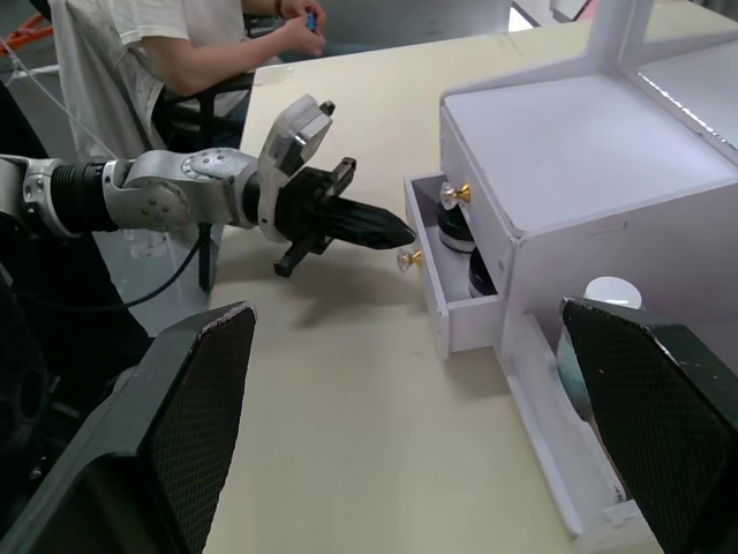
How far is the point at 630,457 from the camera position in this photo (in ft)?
0.262

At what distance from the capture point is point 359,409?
299 mm

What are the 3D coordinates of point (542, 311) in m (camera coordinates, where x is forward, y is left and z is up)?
(0.260, -0.098, -0.022)

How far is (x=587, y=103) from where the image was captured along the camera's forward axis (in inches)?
11.79

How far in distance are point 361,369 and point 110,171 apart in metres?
0.258

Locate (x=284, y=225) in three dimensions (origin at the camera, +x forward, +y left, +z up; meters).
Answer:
(0.353, 0.069, 0.037)

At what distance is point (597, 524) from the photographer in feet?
0.648

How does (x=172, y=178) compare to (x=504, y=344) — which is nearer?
(x=504, y=344)

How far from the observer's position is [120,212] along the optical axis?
14.42 inches

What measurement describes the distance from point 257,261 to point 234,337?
13.08 inches

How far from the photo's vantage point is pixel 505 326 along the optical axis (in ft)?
0.902

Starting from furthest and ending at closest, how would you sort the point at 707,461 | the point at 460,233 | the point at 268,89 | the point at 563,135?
the point at 268,89 > the point at 460,233 > the point at 563,135 > the point at 707,461

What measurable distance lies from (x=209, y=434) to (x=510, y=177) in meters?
0.223

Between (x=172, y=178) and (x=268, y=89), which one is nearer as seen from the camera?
(x=172, y=178)

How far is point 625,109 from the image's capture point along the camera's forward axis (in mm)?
287

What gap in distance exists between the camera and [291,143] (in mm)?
297

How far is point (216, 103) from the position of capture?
3.315 feet

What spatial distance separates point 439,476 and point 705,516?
0.716ft

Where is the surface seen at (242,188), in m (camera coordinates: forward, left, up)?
(0.360, 0.104, 0.068)

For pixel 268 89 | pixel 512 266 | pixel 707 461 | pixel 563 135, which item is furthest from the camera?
pixel 268 89

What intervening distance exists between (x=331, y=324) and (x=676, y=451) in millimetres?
293

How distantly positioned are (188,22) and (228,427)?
102.4 centimetres
